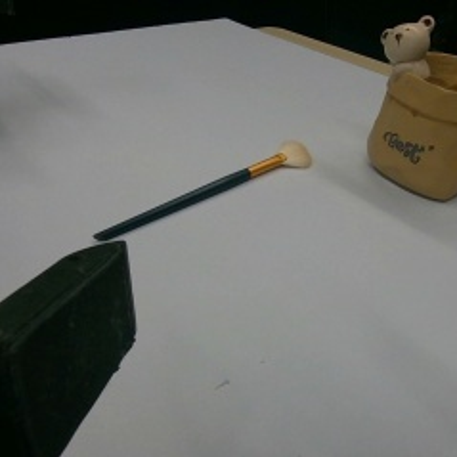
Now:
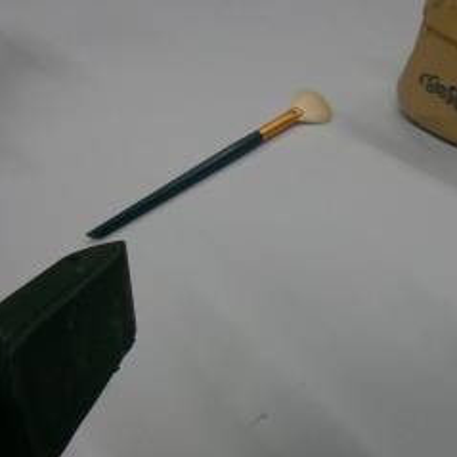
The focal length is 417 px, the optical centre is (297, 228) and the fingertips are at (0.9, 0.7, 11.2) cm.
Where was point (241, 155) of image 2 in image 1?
[231, 187]
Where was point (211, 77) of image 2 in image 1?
[211, 126]
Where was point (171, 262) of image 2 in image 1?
[163, 265]
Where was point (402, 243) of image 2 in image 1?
[360, 262]
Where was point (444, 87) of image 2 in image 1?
[402, 142]
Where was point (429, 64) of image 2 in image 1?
[390, 124]
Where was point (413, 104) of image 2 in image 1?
[379, 156]
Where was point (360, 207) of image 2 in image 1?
[327, 233]
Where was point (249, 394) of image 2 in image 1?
[216, 366]
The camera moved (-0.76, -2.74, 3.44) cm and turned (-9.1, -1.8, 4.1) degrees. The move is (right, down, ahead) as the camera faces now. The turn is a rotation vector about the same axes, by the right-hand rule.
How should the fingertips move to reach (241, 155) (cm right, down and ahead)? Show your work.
In image 1: (231, 187)
Lens distortion: small
Without the rotation = (231, 187) rotated by (9.1, 1.8, -4.1) degrees = (238, 123)
Shift in y = 123 - 155 = -32 px
Pixels from centre = 123 - 228 = -105 px
Depth = (focal length * move down - pixels from centre * move ahead) / shift = (417 * (-2.74) - (-105) * 3.44) / (-32) = (-1142.58 - (-361.2)) / (-32) = -781.38 / (-32) = 24.4 cm
Right of the camera = (x - centre x) * depth / focal length = (241 - 297) * 24.4 / 417 = -3.3 cm
Down from the camera = (y - centre y) * depth / focal length = (155 - 228) * 24.4 / 417 = -4.3 cm
Offset = (right, down, depth) - fingertips = (-3.3, -4.3, 24.4) - (0.9, 0.7, 11.2) = (-4.2, -5.0, 13.2) cm
Between the fingers? no
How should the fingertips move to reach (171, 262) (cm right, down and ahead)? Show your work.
In image 1: (163, 265)
Lens distortion: small
Without the rotation = (163, 265) rotated by (9.1, 1.8, -4.1) degrees = (178, 208)
Shift in y = 208 - 262 = -54 px
Pixels from centre = 208 - 228 = -20 px
Depth = (focal length * move down - pixels from centre * move ahead) / shift = (417 * (-2.74) - (-20) * 3.44) / (-54) = (-1142.58 - (-68.8)) / (-54) = -1073.78 / (-54) = 19.9 cm
Right of the camera = (x - centre x) * depth / focal length = (171 - 297) * 19.9 / 417 = -6.0 cm
Down from the camera = (y - centre y) * depth / focal length = (262 - 228) * 19.9 / 417 = 1.6 cm
Offset = (right, down, depth) - fingertips = (-6.0, 1.6, 19.9) - (0.9, 0.7, 11.2) = (-6.9, 0.9, 8.7) cm
Between the fingers? no
